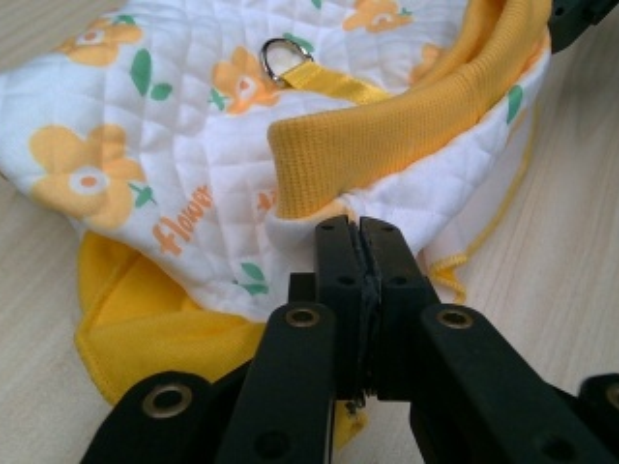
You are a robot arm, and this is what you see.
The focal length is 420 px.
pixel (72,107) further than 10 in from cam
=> Nope.
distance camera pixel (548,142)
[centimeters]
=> 19.1 cm from the camera.
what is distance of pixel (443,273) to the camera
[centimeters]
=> Roughly 14.4 cm from the viewpoint.
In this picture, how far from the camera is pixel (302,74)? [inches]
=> That's 7.1 in.
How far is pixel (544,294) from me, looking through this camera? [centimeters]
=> Estimated at 15.0 cm.
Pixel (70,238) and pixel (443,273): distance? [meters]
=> ~0.126 m
